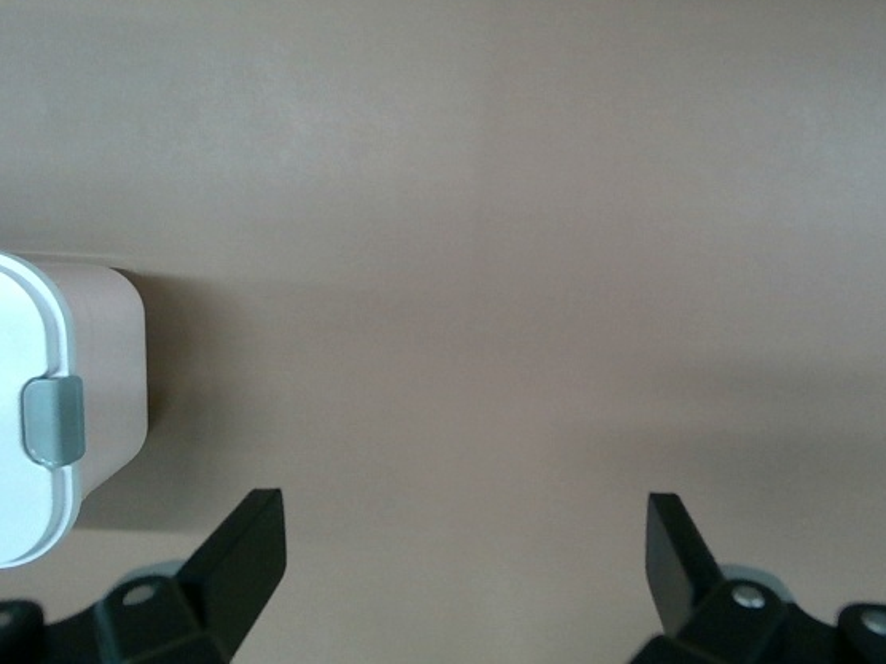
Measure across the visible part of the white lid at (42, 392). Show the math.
Physical span ≈ 20.2 cm
Edges: (42, 274), (42, 553)
Span in the image = 553 - 274 = 279 px
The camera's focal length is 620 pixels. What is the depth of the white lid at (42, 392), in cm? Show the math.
Distance = focal length · physical span / span in the image = 620 · 20.2 / 279 = 44.9 cm
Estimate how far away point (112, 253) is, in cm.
57.8
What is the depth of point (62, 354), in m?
0.432
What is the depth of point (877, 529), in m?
0.596
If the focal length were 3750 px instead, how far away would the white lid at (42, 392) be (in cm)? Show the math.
Distance = focal length · physical span / span in the image = 3750 · 20.2 / 279 = 271.5 cm
